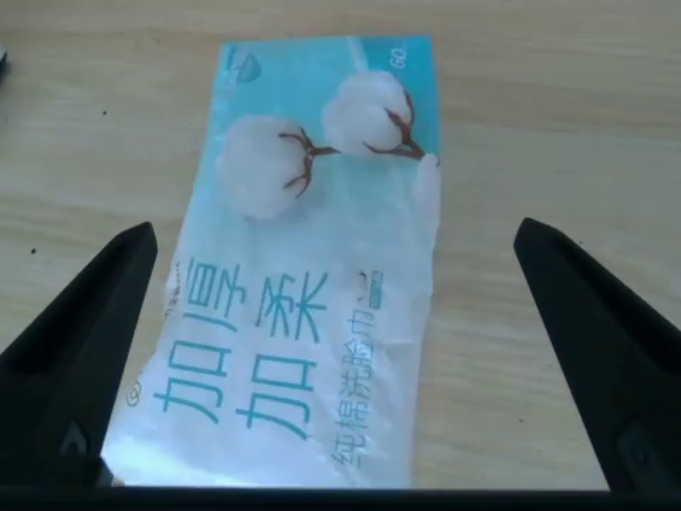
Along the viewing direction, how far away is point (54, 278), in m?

0.255

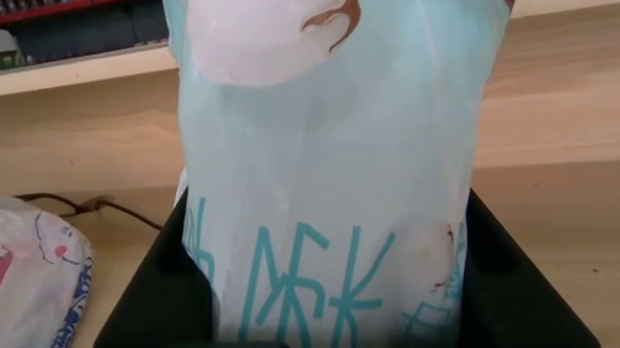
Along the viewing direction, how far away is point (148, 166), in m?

0.508

